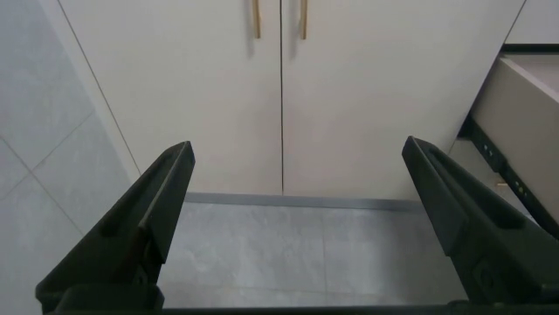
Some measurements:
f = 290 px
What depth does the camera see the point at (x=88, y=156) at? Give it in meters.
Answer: 0.646 m.
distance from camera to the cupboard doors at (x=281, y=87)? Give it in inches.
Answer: 23.5 in from the camera.
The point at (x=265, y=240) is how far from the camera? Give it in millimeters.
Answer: Depth: 878 mm.
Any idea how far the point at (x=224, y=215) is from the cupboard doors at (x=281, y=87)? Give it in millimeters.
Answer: approx 523 mm
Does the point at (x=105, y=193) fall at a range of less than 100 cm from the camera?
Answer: Yes
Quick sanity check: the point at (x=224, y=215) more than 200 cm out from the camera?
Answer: No
